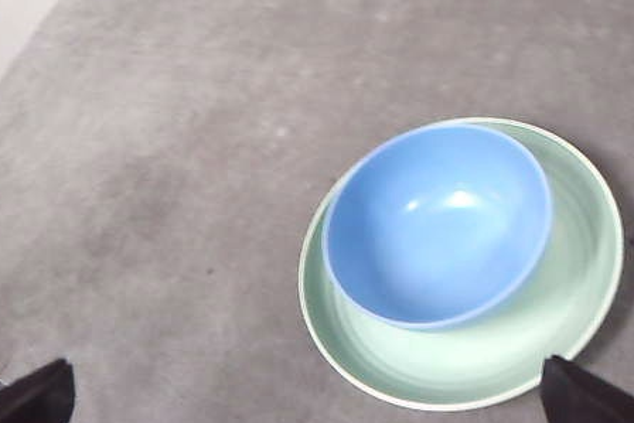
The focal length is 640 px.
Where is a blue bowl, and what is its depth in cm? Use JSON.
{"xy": [439, 219], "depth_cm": 43.6}
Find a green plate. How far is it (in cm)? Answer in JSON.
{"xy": [480, 364], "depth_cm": 37.3}
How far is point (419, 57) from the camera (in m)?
0.515
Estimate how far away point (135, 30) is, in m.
0.726
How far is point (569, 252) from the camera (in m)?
0.387
